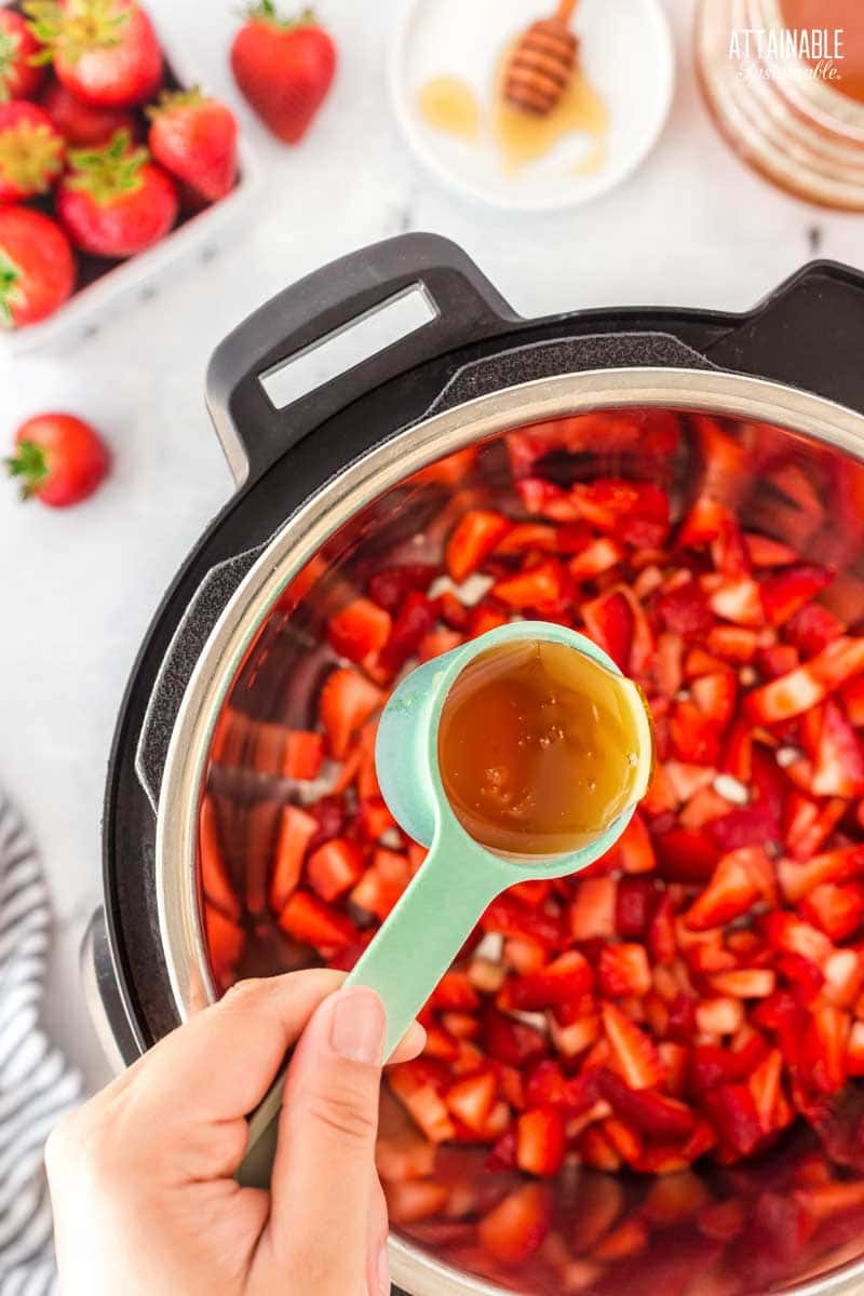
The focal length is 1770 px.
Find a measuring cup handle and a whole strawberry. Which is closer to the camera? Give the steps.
Measuring cup handle: at (397, 964), depth: about 39.4 cm
Whole strawberry: at (116, 200), depth: about 50.5 cm
Comparison: 39.4 < 50.5
Closer to the camera: measuring cup handle
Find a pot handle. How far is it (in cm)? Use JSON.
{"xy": [325, 324], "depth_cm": 45.8}
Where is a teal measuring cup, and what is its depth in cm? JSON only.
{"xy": [448, 850], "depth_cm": 41.2}
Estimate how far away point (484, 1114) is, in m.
0.502
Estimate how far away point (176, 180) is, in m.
0.517
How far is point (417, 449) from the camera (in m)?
0.438
